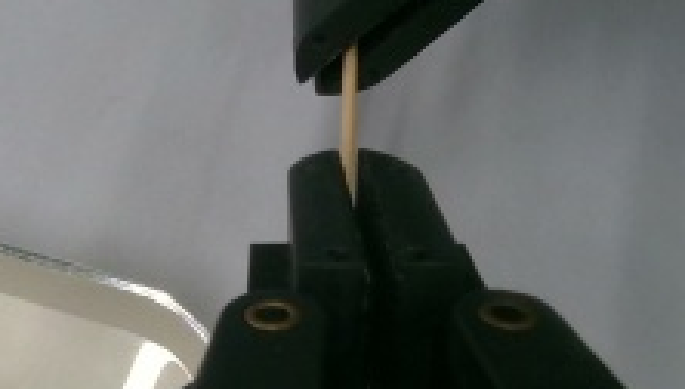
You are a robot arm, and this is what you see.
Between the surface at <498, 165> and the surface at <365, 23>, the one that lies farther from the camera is the surface at <498, 165>.
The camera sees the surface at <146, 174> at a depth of 6.4 inches.
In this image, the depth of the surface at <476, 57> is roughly 7.1 inches.
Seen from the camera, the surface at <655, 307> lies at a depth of 6.4 inches.
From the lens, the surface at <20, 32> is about 6.8 inches away.
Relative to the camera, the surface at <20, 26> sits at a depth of 6.8 inches.
